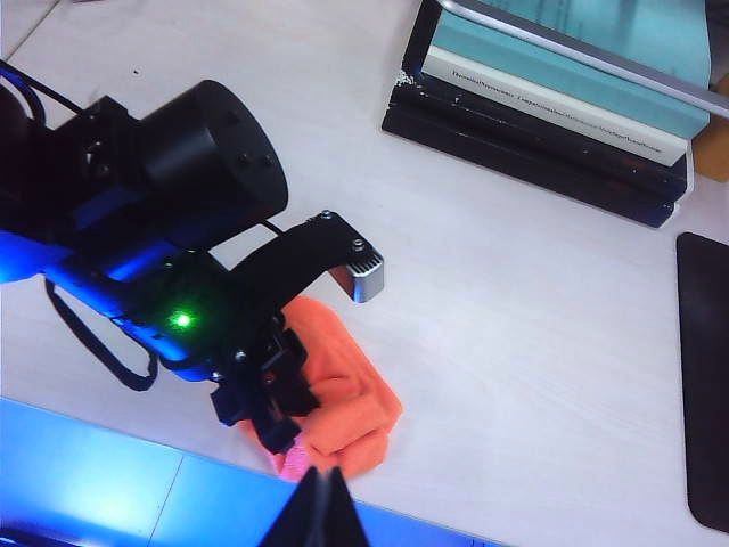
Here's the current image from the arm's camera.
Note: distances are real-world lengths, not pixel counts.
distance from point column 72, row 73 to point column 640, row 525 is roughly 0.59 m
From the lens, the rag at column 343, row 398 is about 0.35 m away.
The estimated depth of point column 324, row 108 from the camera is 0.50 m.
